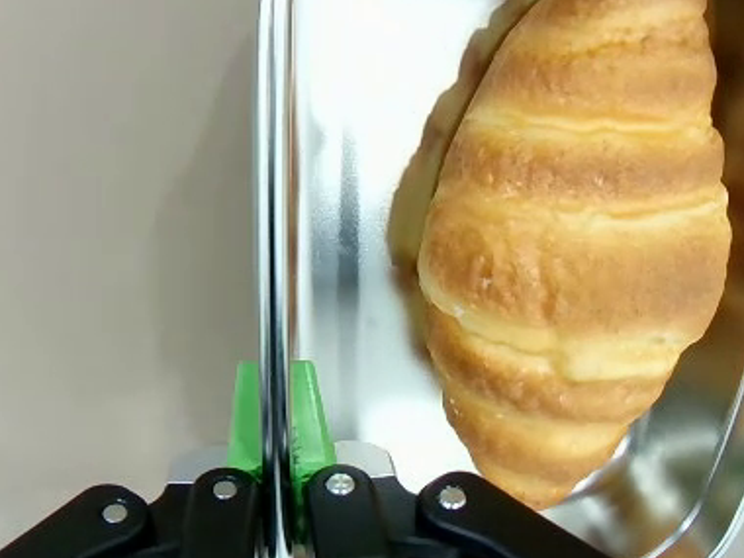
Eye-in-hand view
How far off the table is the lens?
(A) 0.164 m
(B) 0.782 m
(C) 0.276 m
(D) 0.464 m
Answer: A
